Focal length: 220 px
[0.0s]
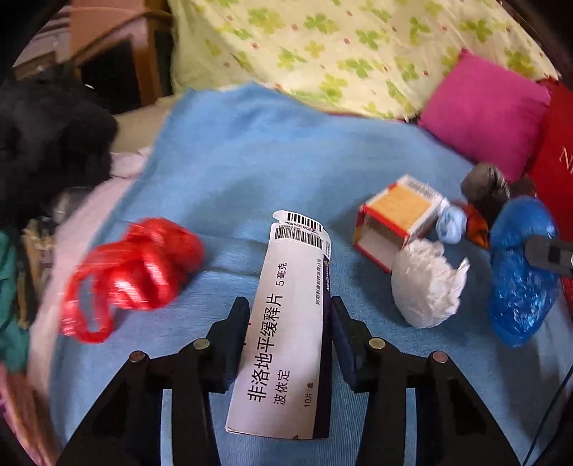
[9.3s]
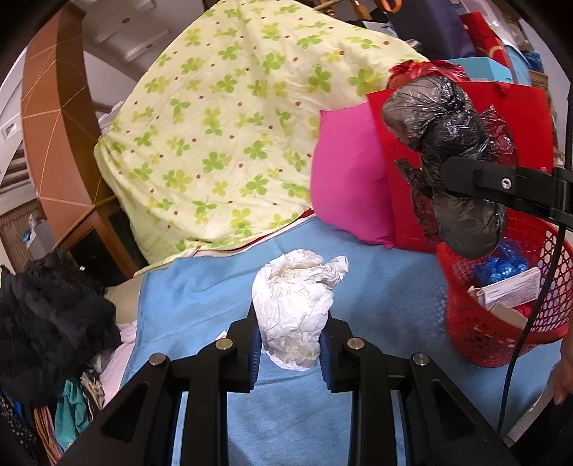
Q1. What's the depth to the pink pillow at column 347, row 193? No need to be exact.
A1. Depth: 485 millimeters.

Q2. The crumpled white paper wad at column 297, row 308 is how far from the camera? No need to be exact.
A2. 92 millimeters, roughly.

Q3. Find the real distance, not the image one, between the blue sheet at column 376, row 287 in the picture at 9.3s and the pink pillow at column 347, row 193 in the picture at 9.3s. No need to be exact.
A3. ~225 millimeters

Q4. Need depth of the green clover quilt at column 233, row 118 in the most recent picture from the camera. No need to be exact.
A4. Around 852 millimeters.

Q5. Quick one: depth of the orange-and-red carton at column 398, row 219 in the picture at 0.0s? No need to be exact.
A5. Depth: 152 millimeters.

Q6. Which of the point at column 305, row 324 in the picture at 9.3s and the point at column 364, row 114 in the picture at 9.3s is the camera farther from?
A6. The point at column 364, row 114 in the picture at 9.3s lies farther out.

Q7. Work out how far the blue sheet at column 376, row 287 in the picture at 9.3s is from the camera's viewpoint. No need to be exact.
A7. Estimated at 376 millimeters.

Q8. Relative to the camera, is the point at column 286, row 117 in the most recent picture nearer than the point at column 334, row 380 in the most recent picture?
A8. No

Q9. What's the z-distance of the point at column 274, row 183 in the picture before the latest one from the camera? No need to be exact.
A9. Estimated at 252 millimeters.

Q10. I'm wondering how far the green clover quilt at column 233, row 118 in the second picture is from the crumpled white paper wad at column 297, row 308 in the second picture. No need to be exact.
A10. approx 999 millimeters

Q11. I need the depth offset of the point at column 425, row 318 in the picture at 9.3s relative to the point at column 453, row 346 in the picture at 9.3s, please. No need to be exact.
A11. 62 millimeters behind.

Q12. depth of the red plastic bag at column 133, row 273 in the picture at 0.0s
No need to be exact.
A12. Maybe 116 millimeters.

